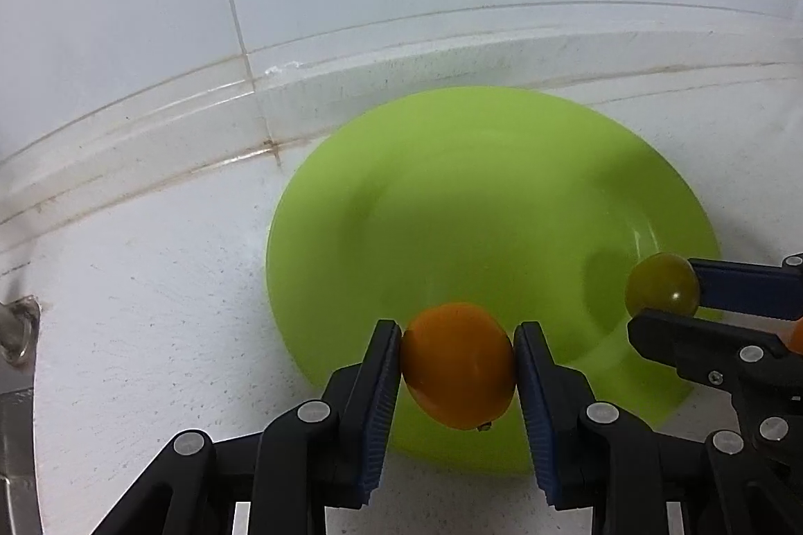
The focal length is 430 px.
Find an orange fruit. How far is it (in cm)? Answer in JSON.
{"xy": [456, 353], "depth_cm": 10.6}
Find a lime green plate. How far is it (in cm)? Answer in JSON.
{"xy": [522, 203], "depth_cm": 21.7}
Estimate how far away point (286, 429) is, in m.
0.071
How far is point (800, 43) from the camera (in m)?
0.388
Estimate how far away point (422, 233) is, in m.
0.204
